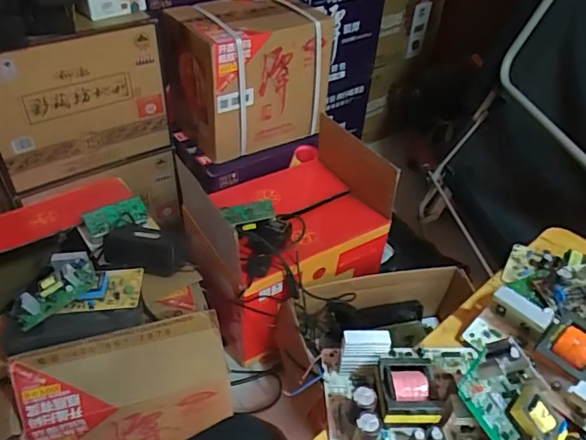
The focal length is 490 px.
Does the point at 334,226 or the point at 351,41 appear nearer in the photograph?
the point at 334,226

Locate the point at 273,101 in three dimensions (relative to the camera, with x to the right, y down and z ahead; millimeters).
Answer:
(-45, -271, 1122)

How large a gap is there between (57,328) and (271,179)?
1.990 ft

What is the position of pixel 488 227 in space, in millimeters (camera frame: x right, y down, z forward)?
(526, 21, 1339)

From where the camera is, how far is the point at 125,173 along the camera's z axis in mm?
1137

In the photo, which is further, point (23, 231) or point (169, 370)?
point (23, 231)

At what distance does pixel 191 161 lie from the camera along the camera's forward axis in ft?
3.761

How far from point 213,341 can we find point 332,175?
573 millimetres

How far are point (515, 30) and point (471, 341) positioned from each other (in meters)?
0.833

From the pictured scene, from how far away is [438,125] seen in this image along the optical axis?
146.7 cm

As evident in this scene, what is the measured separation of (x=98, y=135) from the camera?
1.057m

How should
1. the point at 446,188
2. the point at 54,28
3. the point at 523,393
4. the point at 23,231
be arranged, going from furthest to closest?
the point at 446,188, the point at 23,231, the point at 54,28, the point at 523,393

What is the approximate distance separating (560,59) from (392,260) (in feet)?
2.051

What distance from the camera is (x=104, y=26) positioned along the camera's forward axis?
953mm

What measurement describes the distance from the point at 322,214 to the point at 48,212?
598mm

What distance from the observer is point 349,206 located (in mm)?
1147

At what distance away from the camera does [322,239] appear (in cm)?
105.2

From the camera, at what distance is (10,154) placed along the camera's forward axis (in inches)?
38.07

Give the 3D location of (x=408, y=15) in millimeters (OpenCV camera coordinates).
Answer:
(360, -639, 1546)

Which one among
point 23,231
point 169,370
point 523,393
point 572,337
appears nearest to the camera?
point 523,393

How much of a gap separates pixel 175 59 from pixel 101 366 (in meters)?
0.648

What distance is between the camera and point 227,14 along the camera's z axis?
3.354ft

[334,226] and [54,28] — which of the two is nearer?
[54,28]
